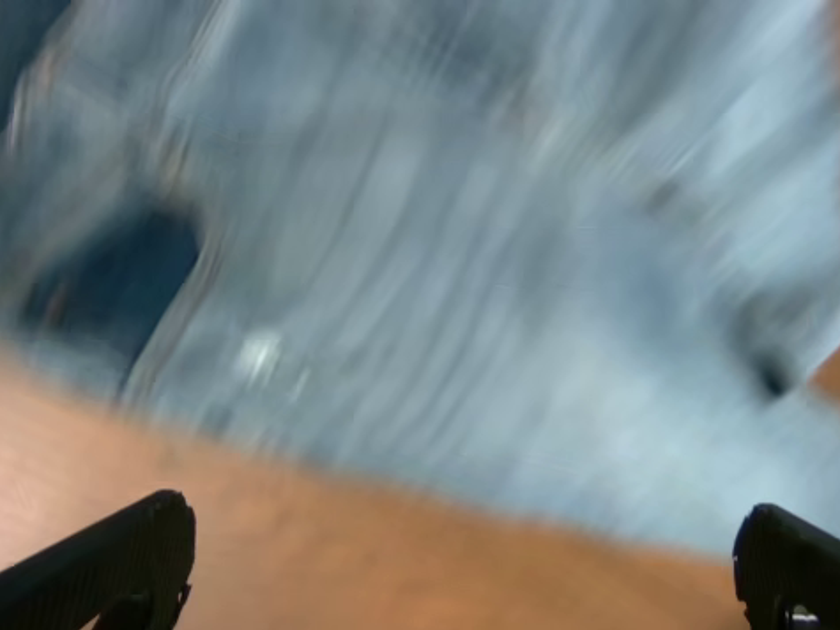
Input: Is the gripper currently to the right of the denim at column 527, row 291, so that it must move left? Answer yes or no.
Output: no
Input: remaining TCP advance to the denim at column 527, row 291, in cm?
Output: 24.7 centimetres
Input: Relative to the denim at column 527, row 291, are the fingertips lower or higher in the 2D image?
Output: lower
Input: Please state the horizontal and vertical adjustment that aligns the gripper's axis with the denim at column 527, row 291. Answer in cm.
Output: right by 3.5 centimetres; down by 6.4 centimetres
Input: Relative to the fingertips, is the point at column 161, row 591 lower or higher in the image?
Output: lower
